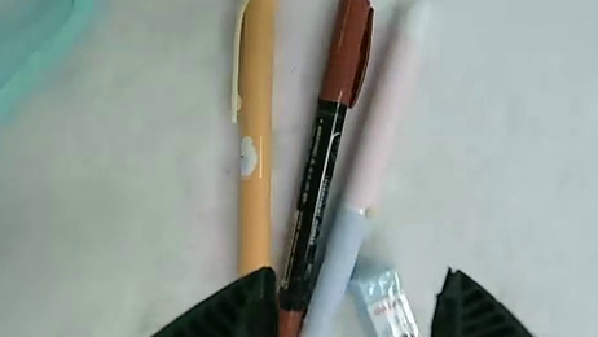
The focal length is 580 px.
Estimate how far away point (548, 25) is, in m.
0.227
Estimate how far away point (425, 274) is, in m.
0.223
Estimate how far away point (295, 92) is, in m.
0.214
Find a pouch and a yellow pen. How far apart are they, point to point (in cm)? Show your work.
Pouch: pixel (61, 16), depth ~ 20.2 cm
Yellow pen: pixel (255, 134), depth ~ 20.7 cm
Difference in the image plane ~ 7.8 cm
Depth difference = 20.7 - 20.2 = 0.5 cm
Total distance = sqrt(difference in the image plane**2 + depth difference**2) = sqrt(7.8**2 + 0.5**2) = 7.8 cm
